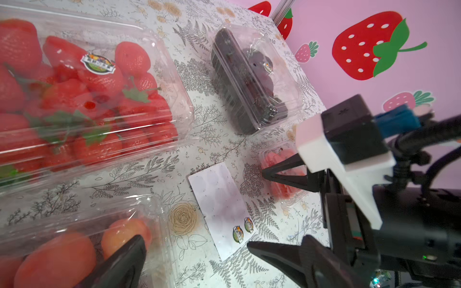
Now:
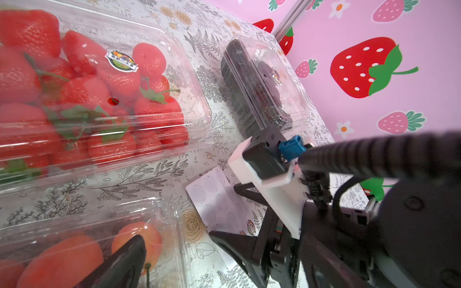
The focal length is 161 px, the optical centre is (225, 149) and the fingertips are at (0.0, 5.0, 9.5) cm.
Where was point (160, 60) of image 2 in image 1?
[142, 58]
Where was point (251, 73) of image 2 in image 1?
[240, 63]
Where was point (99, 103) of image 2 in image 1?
[80, 107]
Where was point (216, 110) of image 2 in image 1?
[208, 103]
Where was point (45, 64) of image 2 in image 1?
[27, 72]
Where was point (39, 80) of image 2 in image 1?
[21, 88]
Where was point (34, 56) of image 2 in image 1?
[14, 65]
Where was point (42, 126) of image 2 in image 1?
[25, 134]
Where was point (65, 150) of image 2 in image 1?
[52, 154]
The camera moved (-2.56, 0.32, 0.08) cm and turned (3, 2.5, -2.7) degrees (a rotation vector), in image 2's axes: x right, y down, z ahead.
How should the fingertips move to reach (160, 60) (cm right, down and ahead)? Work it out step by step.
Match in image 1: (142, 58)
Lens distortion: small
Without the rotation = (142, 58) rotated by (-3, -2.5, 2.7) degrees = (140, 63)
Parallax in x = 140 - 160 = -20 px
Pixels from centre = 140 - 225 = -85 px
Depth = (focal length · move right - pixels from centre · move ahead) / parallax = (161 · (-2.56) - (-85) · 0.08) / (-20) = (-412.16 - (-6.8)) / (-20) = -405.36 / (-20) = 20.3 cm
Right of the camera ≈ -8.1 cm
Down from the camera ≈ -10.6 cm
Offset = (right, down, depth) - fingertips = (-8.1, -10.6, 20.3) - (0.0, 5.0, 9.5) = (-8.1, -15.6, 10.8) cm
Is that point where the fingertips would close? no
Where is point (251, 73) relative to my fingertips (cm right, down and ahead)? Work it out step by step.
Match in image 1: (240, 63)
Lens distortion: small
Without the rotation = (240, 63) rotated by (-3, -2.5, 2.7) degrees = (236, 74)
Parallax in x = 236 - 251 = -15 px
Pixels from centre = 236 - 225 = 11 px
Depth = (focal length · move right - pixels from centre · move ahead) / parallax = (161 · (-2.56) - 11 · 0.08) / (-15) = (-412.16 - 0.88) / (-15) = -413.04 / (-15) = 27.5 cm
Right of the camera ≈ 4.6 cm
Down from the camera ≈ -12.1 cm
Offset = (right, down, depth) - fingertips = (4.6, -12.1, 27.5) - (0.0, 5.0, 9.5) = (4.6, -17.1, 18.0) cm
Is that point where the fingertips would close? no
